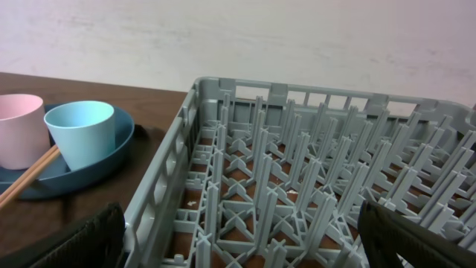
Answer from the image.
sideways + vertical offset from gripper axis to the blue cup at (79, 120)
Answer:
21.5 centimetres to the left and 4.9 centimetres down
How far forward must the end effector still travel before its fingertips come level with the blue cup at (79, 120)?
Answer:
23.2 centimetres
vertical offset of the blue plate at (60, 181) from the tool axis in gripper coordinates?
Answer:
8.9 centimetres down
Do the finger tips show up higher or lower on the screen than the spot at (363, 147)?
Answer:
lower
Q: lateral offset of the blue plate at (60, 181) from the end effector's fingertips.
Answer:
19.7 centimetres to the left
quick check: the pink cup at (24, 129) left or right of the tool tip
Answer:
left
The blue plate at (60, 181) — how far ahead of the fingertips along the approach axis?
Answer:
14.7 centimetres
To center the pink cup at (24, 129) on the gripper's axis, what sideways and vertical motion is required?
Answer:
25.9 centimetres to the left and 4.6 centimetres down
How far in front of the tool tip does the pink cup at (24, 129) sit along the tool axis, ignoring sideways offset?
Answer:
19.2 centimetres
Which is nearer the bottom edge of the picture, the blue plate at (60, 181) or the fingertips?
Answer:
the fingertips
